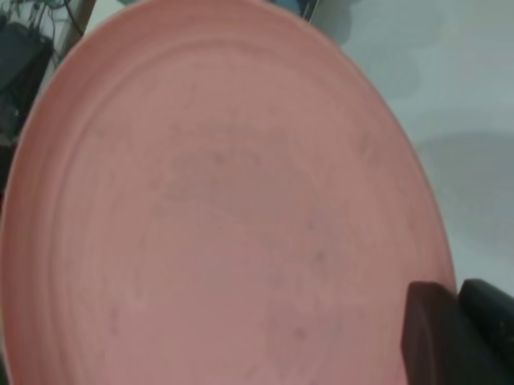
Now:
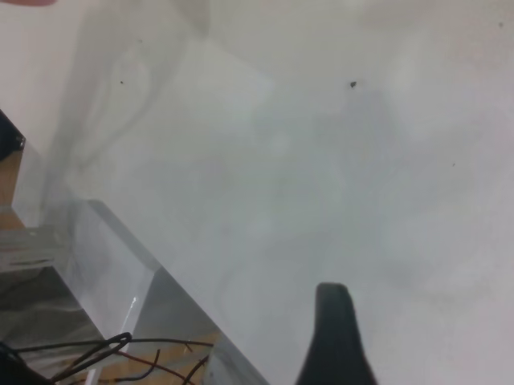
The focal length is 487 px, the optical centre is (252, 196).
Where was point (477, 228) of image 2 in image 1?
out of view
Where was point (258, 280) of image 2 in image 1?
out of view
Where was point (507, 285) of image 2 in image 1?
out of view
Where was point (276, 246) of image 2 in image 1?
out of view
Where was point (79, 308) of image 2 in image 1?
out of view
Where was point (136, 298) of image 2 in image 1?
out of view
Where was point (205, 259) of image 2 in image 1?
out of view
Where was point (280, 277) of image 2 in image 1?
out of view
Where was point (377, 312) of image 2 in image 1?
out of view
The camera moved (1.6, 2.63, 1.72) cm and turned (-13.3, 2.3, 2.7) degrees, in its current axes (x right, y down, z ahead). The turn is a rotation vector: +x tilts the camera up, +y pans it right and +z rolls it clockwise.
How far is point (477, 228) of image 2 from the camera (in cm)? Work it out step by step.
Match in image 1: out of view, so can't triangulate
Depth by eye ≈ 28.4 cm
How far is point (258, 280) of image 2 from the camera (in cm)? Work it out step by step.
Match in image 1: out of view, so can't triangulate
Depth by eye ≈ 39.9 cm
